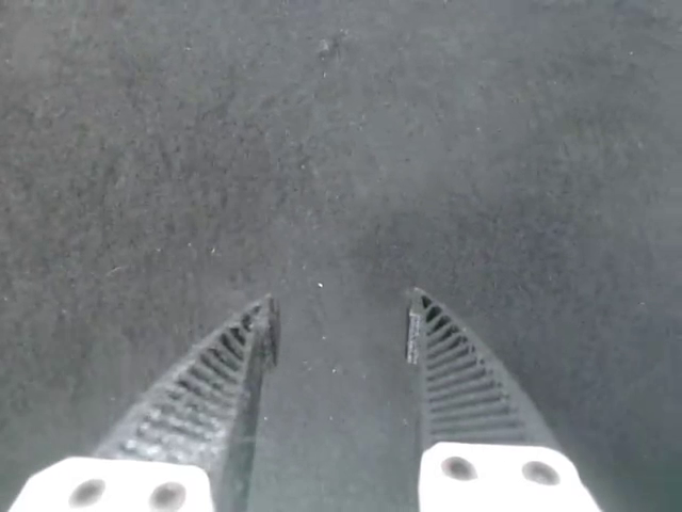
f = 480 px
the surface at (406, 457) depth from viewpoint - 16.4 cm.
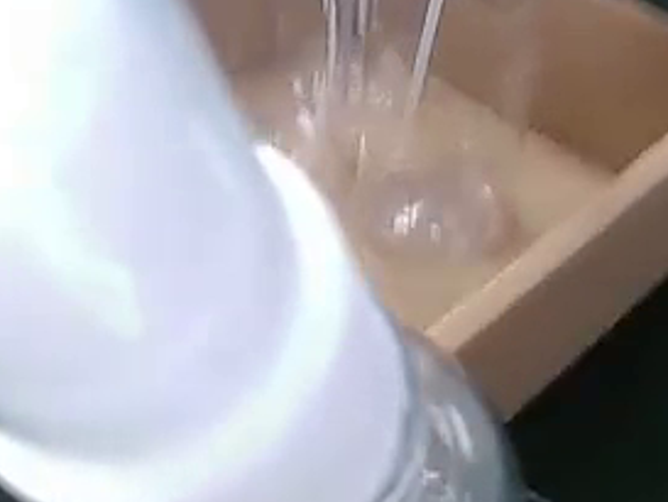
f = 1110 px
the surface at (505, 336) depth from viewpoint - 21.8 cm.
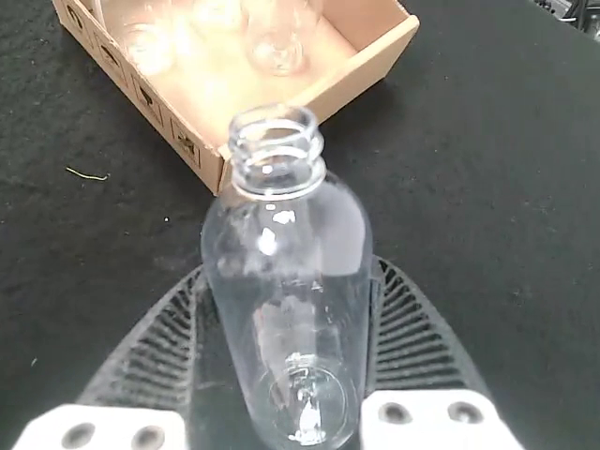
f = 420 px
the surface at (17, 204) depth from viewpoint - 22.6 cm.
